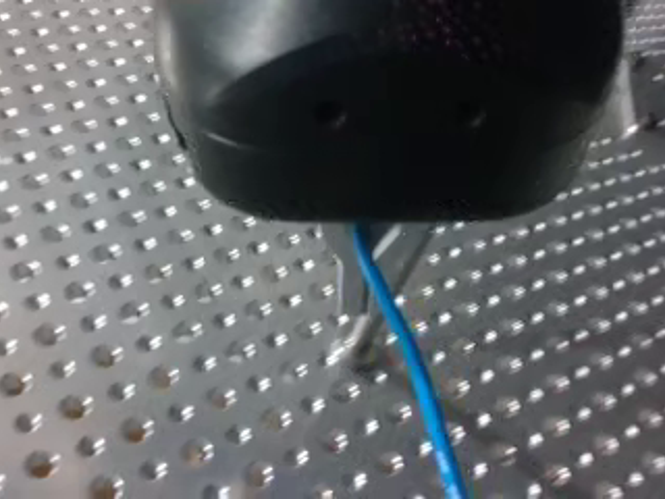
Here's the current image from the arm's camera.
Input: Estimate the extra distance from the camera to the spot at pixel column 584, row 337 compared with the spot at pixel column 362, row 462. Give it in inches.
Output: 2.6in
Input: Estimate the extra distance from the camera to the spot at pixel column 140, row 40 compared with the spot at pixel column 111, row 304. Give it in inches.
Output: 4.1in
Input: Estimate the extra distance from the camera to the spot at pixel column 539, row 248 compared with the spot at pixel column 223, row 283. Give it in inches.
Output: 2.5in
